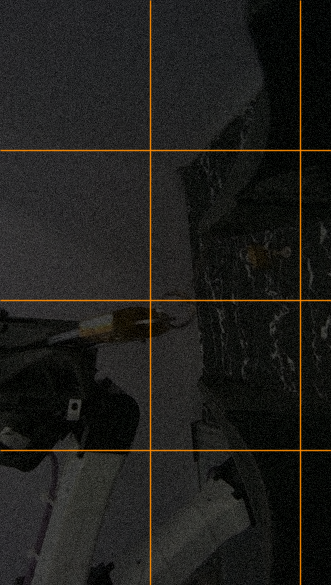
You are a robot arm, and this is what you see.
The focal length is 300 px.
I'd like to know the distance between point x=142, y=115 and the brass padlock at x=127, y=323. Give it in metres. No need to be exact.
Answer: 0.74
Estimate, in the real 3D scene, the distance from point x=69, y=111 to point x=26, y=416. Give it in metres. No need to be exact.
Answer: 0.68
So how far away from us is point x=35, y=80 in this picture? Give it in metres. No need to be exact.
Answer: 0.61
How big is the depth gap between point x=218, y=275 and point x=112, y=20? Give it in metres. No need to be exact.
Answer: 0.21
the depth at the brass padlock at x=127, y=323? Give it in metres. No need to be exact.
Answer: 0.12
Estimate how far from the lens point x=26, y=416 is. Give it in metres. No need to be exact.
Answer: 0.28
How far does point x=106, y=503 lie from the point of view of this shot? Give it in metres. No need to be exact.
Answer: 0.33
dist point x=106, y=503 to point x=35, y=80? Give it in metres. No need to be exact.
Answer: 0.75
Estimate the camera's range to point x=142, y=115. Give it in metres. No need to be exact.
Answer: 0.71
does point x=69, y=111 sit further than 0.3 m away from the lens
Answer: yes
